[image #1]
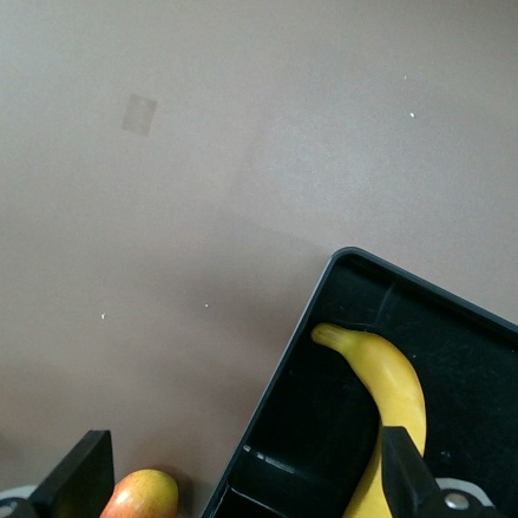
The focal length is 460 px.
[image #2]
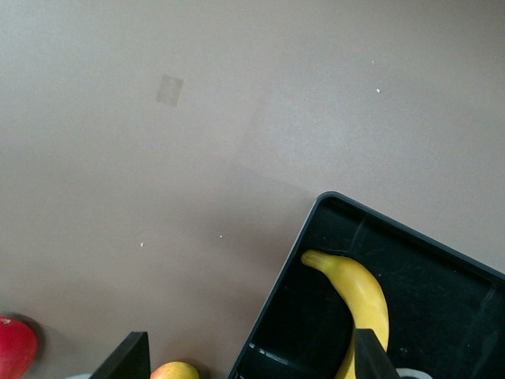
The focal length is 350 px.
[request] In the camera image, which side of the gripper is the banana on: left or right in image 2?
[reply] Right
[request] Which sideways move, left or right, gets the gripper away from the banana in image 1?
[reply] Left
